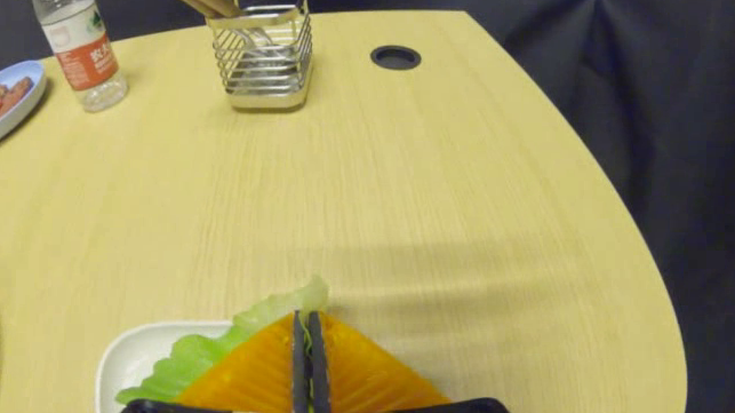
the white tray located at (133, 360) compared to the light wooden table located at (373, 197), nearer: white tray
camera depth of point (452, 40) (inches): 16.5
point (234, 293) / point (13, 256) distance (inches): 8.0
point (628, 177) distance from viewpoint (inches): 22.9
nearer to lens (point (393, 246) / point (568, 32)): point (393, 246)
